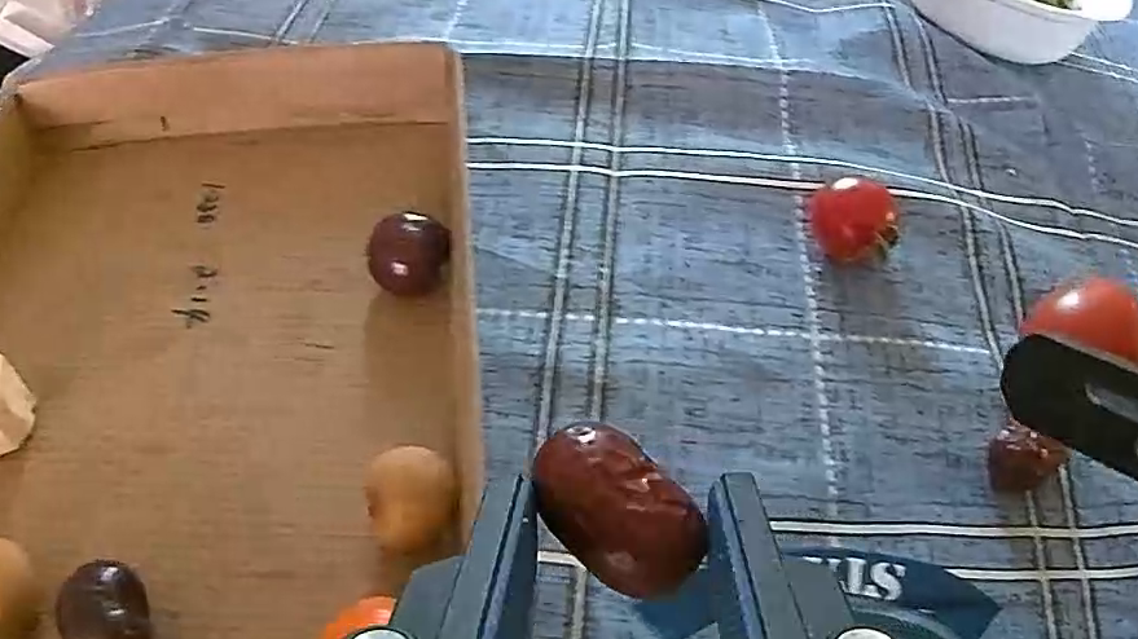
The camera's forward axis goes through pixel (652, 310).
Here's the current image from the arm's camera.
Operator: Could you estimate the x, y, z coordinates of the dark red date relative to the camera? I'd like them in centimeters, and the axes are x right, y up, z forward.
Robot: [0.0, -3.3, 11.6]
